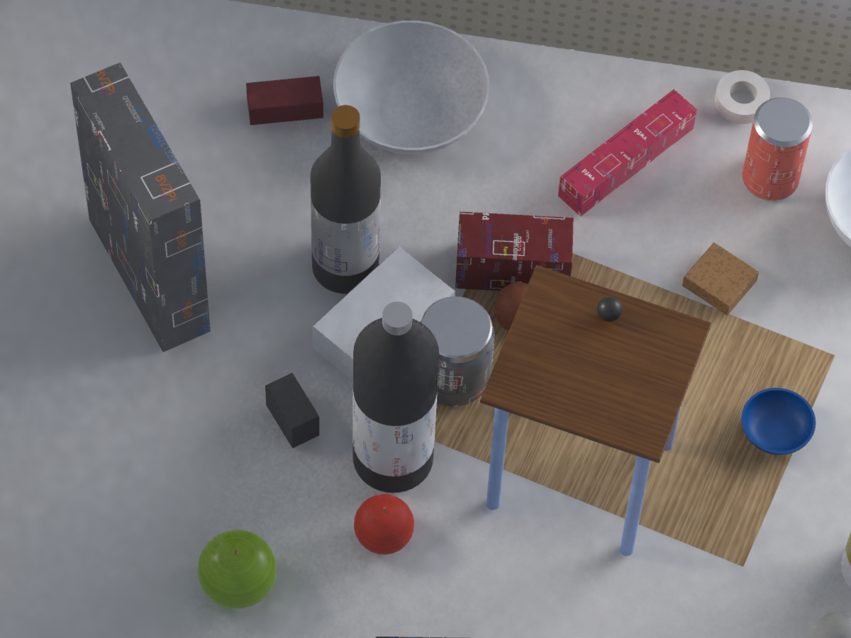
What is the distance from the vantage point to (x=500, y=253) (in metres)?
3.34

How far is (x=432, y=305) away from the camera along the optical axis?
325.7 cm

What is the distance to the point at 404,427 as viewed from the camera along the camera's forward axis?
10.292 ft

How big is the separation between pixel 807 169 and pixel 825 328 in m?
0.21

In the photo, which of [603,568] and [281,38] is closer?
[603,568]

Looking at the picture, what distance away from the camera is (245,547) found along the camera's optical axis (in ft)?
10.33

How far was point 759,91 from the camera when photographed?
3.52 metres

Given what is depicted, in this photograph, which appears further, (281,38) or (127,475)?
(281,38)

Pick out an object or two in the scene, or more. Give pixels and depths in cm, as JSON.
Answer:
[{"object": "bottle", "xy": [394, 400], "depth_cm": 308.5}, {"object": "can", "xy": [776, 148], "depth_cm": 336.7}]

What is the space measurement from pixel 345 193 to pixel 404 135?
29.1 centimetres

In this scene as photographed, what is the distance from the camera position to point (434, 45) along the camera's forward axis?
3521mm

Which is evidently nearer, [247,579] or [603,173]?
[247,579]

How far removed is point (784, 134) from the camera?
3.36 metres

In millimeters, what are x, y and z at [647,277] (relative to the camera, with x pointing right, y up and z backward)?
(251, 47, -3410)

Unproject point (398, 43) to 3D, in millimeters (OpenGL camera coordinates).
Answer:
(-31, 321, -3523)

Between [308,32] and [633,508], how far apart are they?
30.41 inches

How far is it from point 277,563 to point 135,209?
1.341 ft

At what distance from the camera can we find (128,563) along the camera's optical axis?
3.22 metres
